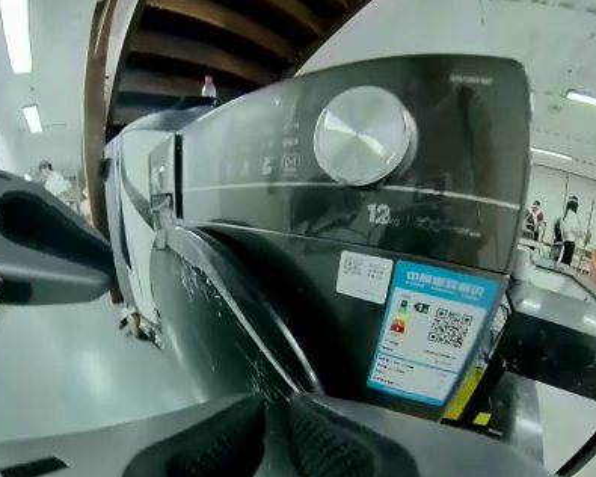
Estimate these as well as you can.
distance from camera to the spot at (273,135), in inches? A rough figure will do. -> Roughly 8 in.
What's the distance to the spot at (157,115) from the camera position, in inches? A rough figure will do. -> Depth: 29 in.
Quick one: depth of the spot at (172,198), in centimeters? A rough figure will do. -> It's about 35 cm away.
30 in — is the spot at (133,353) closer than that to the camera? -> nope
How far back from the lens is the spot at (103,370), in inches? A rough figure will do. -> I'd say 36 in.
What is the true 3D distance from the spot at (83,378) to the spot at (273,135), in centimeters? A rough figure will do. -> Close to 165 cm.
